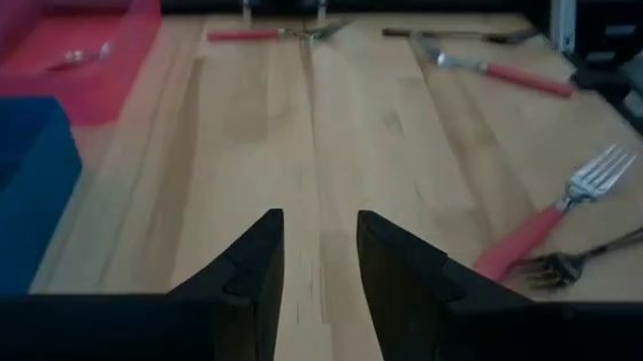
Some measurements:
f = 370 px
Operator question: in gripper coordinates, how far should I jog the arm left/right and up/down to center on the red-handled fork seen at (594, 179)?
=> Right: 25.6 centimeters, then down: 6.9 centimeters
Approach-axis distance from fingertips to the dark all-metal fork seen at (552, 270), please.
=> About 13.6 centimeters
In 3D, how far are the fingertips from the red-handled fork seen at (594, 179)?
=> About 33.9 centimeters
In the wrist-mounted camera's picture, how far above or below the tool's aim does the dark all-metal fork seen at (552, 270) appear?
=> Down: 11.2 centimeters
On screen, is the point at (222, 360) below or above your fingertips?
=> Below
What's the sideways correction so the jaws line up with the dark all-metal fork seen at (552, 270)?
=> Right: 18.1 centimeters
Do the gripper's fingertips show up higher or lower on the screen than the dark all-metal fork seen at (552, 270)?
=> Higher
